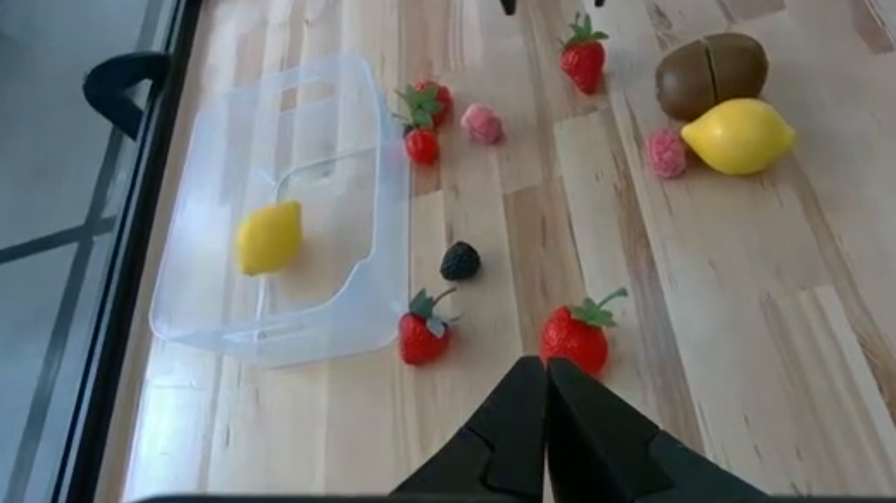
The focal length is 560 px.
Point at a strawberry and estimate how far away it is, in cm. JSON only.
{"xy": [584, 50], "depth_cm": 38.1}
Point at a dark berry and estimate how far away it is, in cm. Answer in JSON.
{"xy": [460, 264], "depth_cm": 35.0}
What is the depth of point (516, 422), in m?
0.075
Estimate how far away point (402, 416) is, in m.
0.333
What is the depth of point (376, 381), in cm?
34.8
